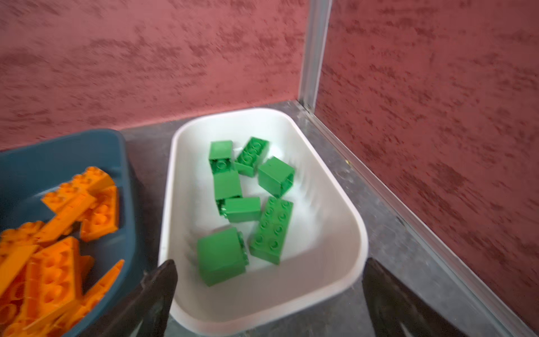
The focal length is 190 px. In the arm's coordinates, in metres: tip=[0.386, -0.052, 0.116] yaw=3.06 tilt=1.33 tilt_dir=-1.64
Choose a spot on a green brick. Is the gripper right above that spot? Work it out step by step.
Green brick: pixel (266, 245)
Where the gripper would land: (268, 326)
Offset right in the image ~ 0.000 m
Offset up in the image ~ 0.056 m
Image right, in the arm's axes = (cos(yaw), sin(yaw)) = (cos(3.06), sin(3.06)) = (-0.997, 0.082)
Image up, in the arm's axes = (-sin(yaw), cos(yaw)) = (-0.082, -0.997)
Move = offset right * image right + offset up * image up = 0.000 * (-0.997, 0.082) + 0.056 * (-0.082, -0.997) = (-0.005, -0.056) m
Goal = tip + move = (0.386, -0.052) + (-0.005, -0.056) = (0.381, -0.108) m
Distance to move = sqrt((-0.005)**2 + (-0.056)**2) = 0.056 m
Lined up (within 0.02 m)? 0.056 >= 0.02, so no
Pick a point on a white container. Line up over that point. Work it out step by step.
White container: pixel (324, 252)
Where the gripper would land: (268, 326)
Offset right in the image ~ 0.062 m
Offset up in the image ~ 0.057 m
Image right, in the arm's axes = (cos(yaw), sin(yaw)) = (cos(3.06), sin(3.06)) = (-0.997, 0.082)
Image up, in the arm's axes = (-sin(yaw), cos(yaw)) = (-0.082, -0.997)
Move = offset right * image right + offset up * image up = 0.062 * (-0.997, 0.082) + 0.057 * (-0.082, -0.997) = (-0.066, -0.052) m
Goal = tip + move = (0.386, -0.052) + (-0.066, -0.052) = (0.320, -0.104) m
Distance to move = sqrt((-0.066)**2 + (-0.052)**2) = 0.084 m
Lined up before moving (within 0.02 m)? 0.084 >= 0.02, so no
